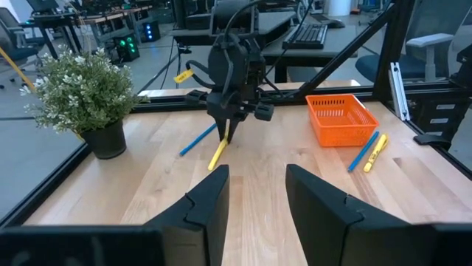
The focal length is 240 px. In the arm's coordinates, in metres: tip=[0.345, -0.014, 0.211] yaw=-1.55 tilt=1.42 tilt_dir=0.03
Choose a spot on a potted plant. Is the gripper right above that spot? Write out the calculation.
Potted plant: pixel (84, 92)
Going straight down, the gripper lands: below the picture
Gap right in the picture ≈ -0.269 m
Gap up in the picture ≈ 0.293 m
Picture right, in the arm's axes = (cos(yaw), sin(yaw)) = (cos(-1.55), sin(-1.55)) = (0.021, -1.000)
Picture up, in the arm's axes = (-sin(yaw), cos(yaw)) = (1.000, 0.021)
Move = gap right × picture right + gap up × picture up = -0.269 × (0.021, -1.000) + 0.293 × (1.000, 0.021) = (0.287, 0.275) m
Goal = tip + move = (0.345, -0.014) + (0.287, 0.275) = (0.632, 0.261) m
Distance to move = √(0.287² + 0.275²) = 0.397 m
Lined up (within 0.02 m)? 0.397 ≥ 0.02, so no
